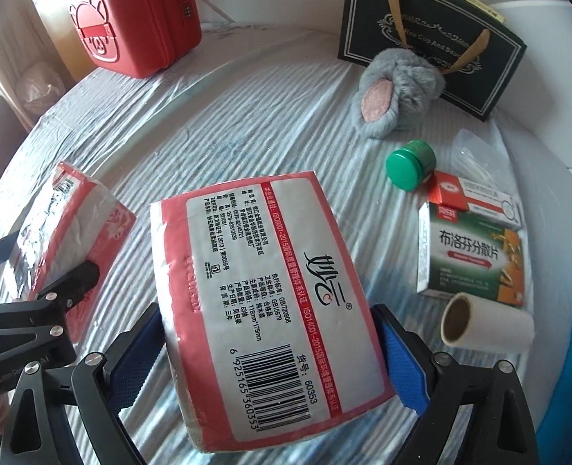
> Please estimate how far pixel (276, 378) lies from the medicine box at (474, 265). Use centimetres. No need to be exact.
They're about 21 cm apart.
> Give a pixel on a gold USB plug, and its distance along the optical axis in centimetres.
I'd need a view that shows the gold USB plug, and this one doesn't.
